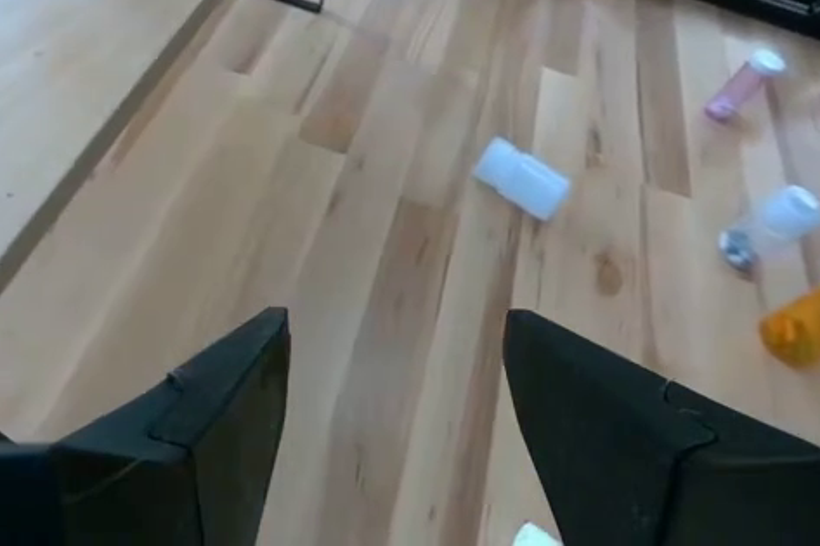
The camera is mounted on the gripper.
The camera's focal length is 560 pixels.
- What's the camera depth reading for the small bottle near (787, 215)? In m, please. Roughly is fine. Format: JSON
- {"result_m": 0.37}
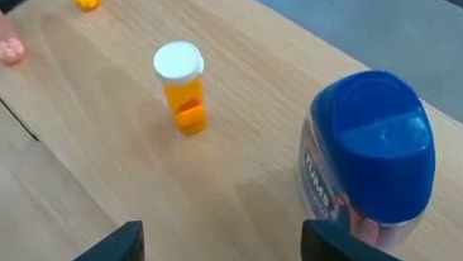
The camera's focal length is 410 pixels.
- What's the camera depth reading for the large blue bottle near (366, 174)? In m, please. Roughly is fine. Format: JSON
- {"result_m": 0.16}
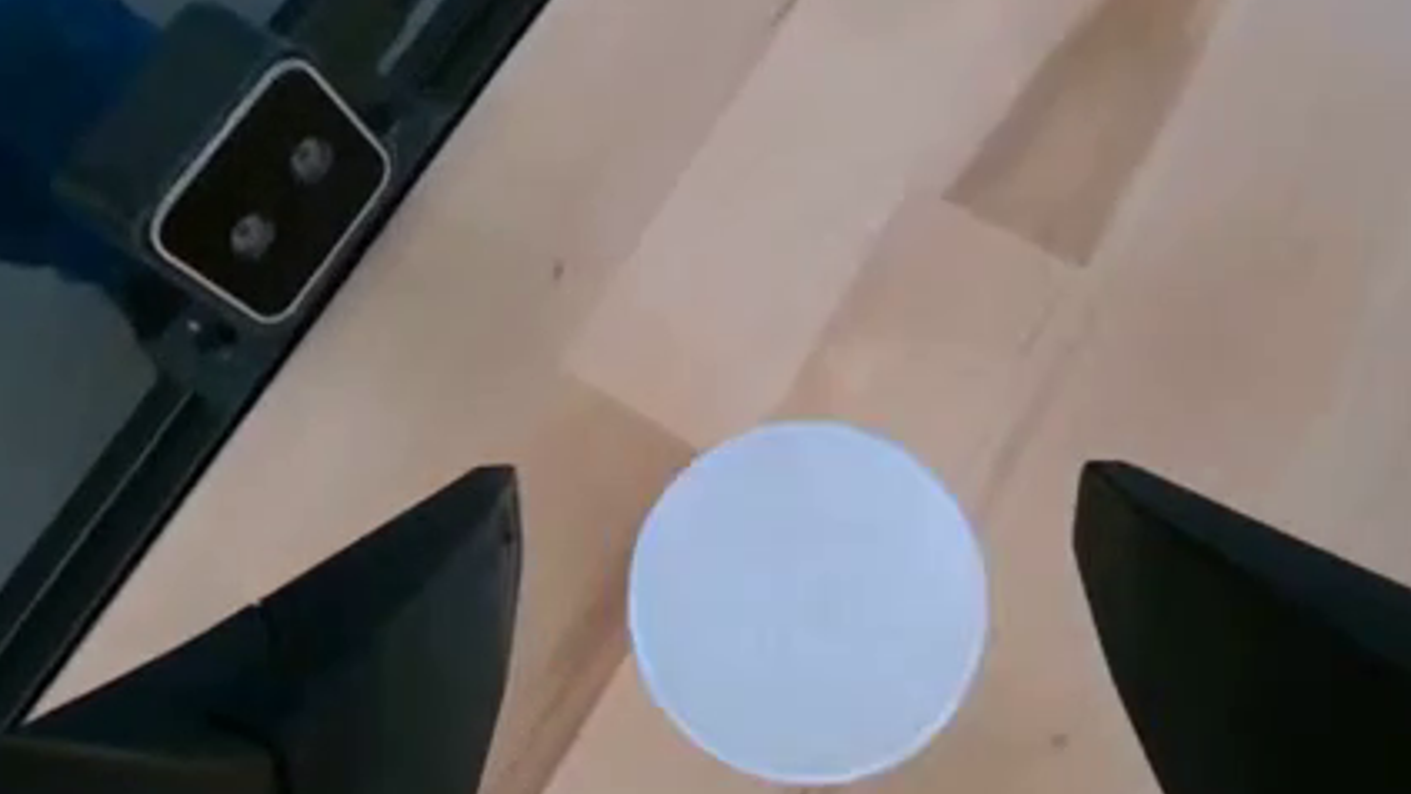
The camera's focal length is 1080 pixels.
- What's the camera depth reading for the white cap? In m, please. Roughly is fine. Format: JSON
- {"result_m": 0.14}
